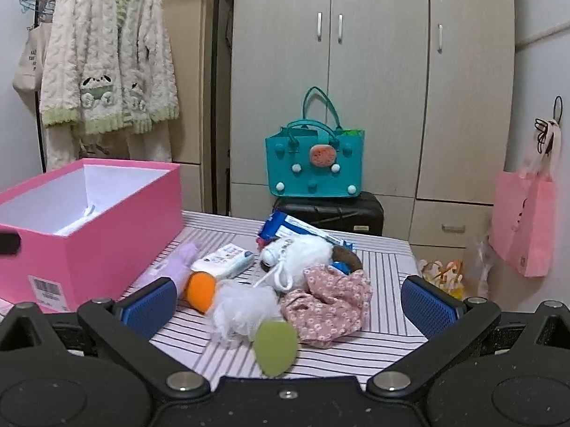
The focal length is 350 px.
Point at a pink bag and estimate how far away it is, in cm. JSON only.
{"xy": [523, 224], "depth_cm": 82.5}
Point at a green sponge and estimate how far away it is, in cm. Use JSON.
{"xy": [276, 348], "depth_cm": 28.3}
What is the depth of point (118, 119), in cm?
106.6
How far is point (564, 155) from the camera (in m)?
0.712
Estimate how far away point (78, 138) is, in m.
1.018
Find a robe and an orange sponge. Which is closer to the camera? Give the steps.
Robe: at (105, 50), depth ≈ 97.3 cm
Orange sponge: at (201, 292), depth ≈ 35.3 cm
Comparison: 35.3 < 97.3
Answer: orange sponge
